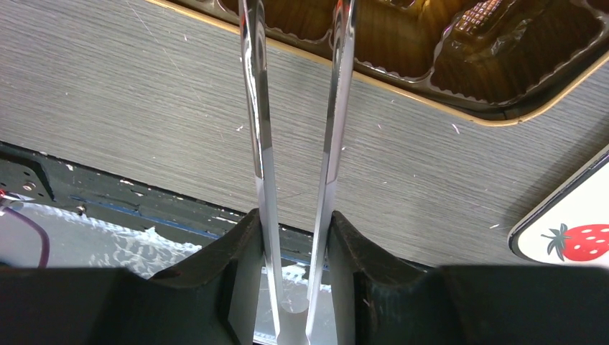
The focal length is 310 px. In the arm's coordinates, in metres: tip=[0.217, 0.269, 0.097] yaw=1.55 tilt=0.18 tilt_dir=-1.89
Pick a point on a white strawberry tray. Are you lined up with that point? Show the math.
White strawberry tray: at (559, 236)
Spot straight below the gripper: (318, 109)
Gap right in the image ~ 0.209 m
Gap up in the image ~ -0.104 m
Image right, in the arm's axes = (cos(yaw), sin(yaw)) = (cos(1.55), sin(1.55)) = (0.021, 1.000)
Image up, in the arm's axes = (-sin(yaw), cos(yaw)) = (-1.000, 0.021)
Move = gap right * image right + gap up * image up = 0.209 * (0.021, 1.000) + (-0.104) * (-1.000, 0.021) = (0.108, 0.207) m
New position = tip + move = (0.217, 0.269) + (0.108, 0.207) = (0.325, 0.476) m
Length of the move = sqrt(0.108**2 + 0.207**2) = 0.233 m
Lined up (within 0.02 m)? 0.233 >= 0.02, so no
